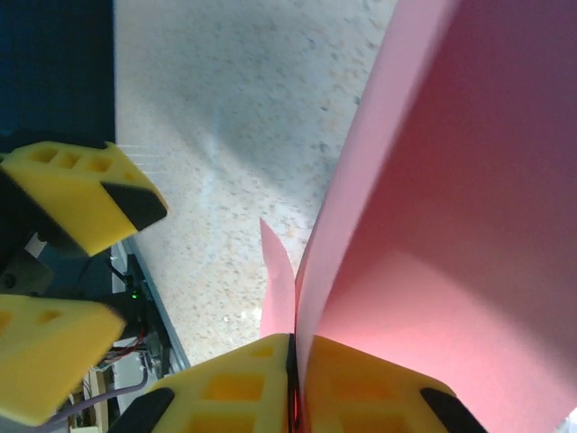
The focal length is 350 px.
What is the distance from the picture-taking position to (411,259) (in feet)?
0.377

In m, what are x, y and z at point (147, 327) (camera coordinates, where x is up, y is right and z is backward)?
(-0.137, -0.183, -0.452)

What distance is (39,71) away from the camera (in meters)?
0.561

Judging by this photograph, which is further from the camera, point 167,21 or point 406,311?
point 167,21

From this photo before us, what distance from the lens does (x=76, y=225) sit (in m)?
0.158

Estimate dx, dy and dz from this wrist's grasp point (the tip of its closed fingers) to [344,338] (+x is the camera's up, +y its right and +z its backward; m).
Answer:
(-0.012, 0.020, -0.044)

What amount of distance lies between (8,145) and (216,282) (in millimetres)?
158

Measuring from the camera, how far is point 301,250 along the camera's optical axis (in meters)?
0.172

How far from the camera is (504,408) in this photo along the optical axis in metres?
0.099

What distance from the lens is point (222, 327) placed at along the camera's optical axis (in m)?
0.267

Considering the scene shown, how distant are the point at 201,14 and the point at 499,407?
0.280 metres

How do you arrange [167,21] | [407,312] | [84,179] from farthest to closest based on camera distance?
[167,21], [84,179], [407,312]

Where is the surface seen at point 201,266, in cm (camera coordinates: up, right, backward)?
(-3.9, -7.4, -29.4)

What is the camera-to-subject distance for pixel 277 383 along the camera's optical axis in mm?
65

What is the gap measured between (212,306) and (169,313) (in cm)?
14.1

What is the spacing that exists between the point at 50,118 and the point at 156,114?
1.157ft

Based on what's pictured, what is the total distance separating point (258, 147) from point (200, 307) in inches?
6.60

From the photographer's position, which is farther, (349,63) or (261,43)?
(261,43)

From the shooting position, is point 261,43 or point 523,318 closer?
point 523,318

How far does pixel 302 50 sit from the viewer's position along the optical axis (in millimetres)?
159

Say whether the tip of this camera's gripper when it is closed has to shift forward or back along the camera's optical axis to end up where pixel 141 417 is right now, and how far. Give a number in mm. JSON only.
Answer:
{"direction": "back", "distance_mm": 38}

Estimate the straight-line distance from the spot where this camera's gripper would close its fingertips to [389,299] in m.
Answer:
0.045

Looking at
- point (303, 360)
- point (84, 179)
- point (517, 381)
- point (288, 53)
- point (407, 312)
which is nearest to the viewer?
point (303, 360)

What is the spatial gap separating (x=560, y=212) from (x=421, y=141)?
0.133 ft

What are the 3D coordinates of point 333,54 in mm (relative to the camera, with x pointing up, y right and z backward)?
(67, 18, -143)

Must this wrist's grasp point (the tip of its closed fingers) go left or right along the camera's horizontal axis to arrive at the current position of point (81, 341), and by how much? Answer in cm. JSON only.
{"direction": "left", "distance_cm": 6.3}

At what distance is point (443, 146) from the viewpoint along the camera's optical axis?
0.103 metres
